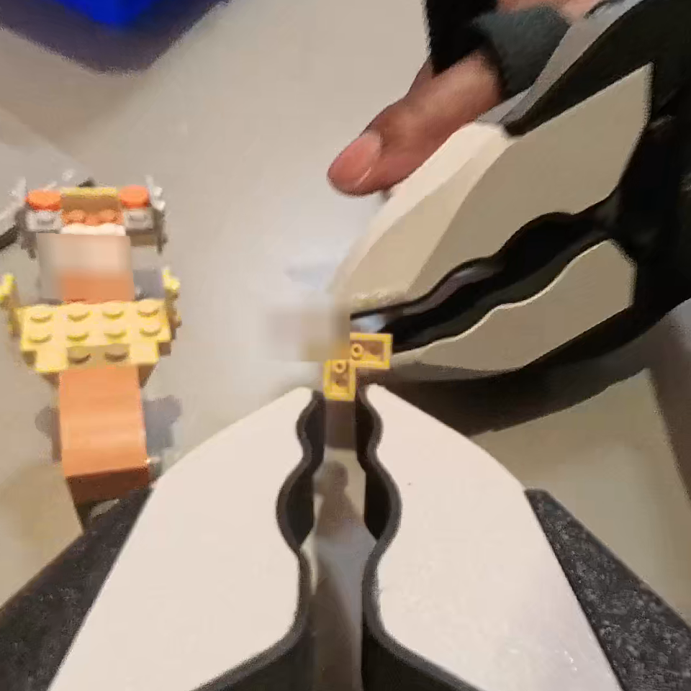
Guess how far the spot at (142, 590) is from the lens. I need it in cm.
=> 7.2 centimeters
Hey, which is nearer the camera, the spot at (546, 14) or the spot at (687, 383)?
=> the spot at (546, 14)
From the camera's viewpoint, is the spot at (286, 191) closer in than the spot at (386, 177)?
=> no
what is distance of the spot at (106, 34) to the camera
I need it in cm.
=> 26.3 centimeters
